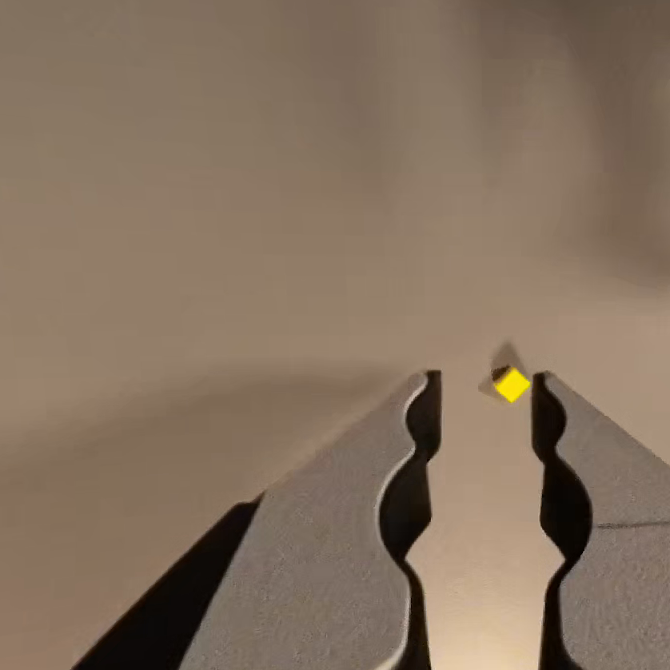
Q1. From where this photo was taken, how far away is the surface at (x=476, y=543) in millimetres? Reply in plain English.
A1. Close to 193 millimeters.

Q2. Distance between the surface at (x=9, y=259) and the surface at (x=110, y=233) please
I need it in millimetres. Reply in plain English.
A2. Around 26 millimeters, point to point.

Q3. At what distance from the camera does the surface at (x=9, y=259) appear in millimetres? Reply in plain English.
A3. 194 millimeters, roughly.

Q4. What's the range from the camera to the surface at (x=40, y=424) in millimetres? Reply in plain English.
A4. Estimated at 199 millimeters.

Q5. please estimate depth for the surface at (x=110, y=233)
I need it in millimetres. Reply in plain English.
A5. The camera is 190 millimeters from the surface at (x=110, y=233).

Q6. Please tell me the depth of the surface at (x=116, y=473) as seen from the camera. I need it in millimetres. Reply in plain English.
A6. Maybe 200 millimeters.

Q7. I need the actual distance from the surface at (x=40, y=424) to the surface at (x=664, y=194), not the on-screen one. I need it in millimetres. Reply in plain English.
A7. ~185 millimeters

